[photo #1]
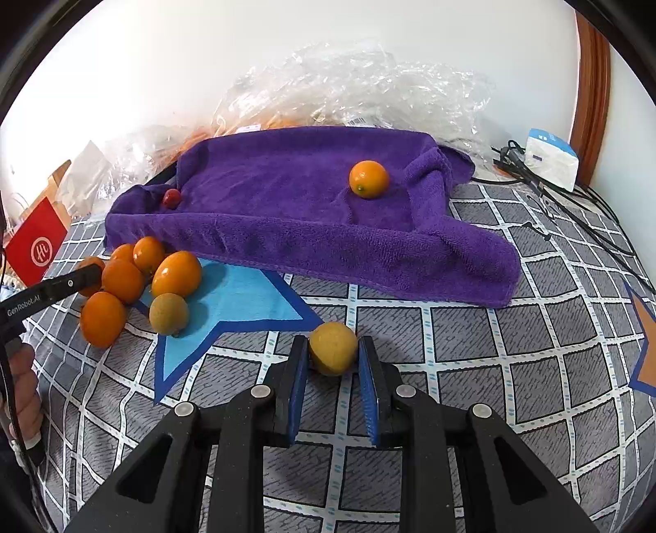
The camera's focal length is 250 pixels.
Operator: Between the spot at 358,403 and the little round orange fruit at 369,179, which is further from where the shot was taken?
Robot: The little round orange fruit at 369,179.
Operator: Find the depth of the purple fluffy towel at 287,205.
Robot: Roughly 0.210m.
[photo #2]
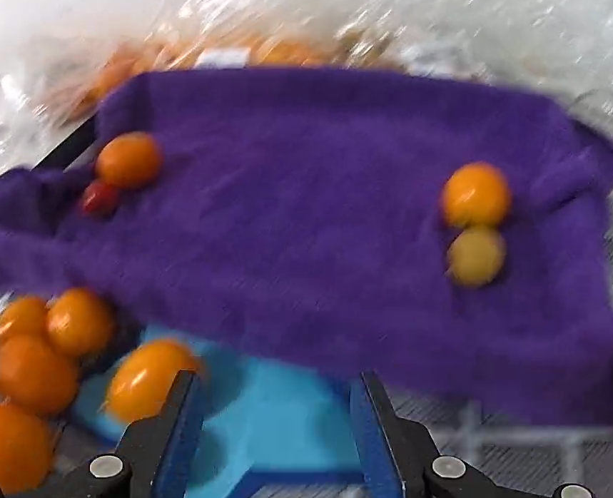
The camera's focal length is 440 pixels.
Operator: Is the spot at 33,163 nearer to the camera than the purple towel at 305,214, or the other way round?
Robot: The purple towel at 305,214.
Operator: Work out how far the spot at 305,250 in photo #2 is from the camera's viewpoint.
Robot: Roughly 0.215m.
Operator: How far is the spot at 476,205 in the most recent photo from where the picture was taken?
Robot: Roughly 0.197m.
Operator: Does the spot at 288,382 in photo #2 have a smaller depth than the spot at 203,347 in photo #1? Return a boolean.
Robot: False
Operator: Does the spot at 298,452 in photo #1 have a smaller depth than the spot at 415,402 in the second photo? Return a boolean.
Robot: True
